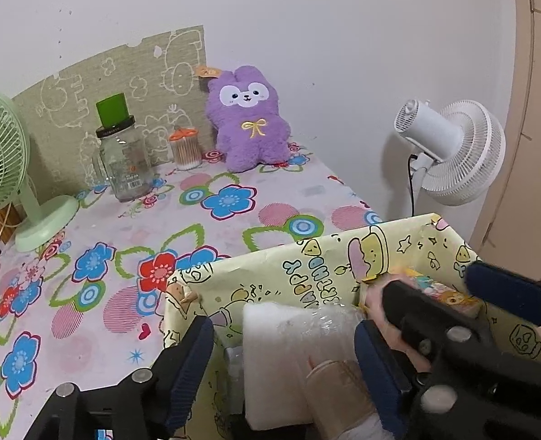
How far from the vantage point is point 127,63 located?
44.2 cm

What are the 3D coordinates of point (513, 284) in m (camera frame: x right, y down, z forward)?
(0.106, 0.025, 0.085)

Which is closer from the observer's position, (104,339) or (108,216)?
(104,339)

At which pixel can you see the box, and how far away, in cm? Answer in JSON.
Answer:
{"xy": [279, 259], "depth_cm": 16.4}

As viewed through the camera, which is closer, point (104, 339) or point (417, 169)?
point (104, 339)

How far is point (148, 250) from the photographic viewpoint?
13.23 inches

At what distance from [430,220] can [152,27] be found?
0.569m

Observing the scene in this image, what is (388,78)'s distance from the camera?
2.005 ft

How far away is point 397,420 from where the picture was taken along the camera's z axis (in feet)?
0.172

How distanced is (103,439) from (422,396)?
244 millimetres

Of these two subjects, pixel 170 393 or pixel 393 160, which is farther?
pixel 393 160

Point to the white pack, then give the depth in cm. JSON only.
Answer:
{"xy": [279, 363], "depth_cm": 12.4}

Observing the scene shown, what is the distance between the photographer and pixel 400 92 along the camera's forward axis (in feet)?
2.106

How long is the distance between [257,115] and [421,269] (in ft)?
1.237

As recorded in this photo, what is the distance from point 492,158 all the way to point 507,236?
26.47 inches

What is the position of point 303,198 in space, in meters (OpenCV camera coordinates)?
(0.047, -0.031, 0.397)

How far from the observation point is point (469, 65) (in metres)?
0.624

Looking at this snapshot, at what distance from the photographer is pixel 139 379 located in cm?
6.7

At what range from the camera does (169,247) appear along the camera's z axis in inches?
13.27
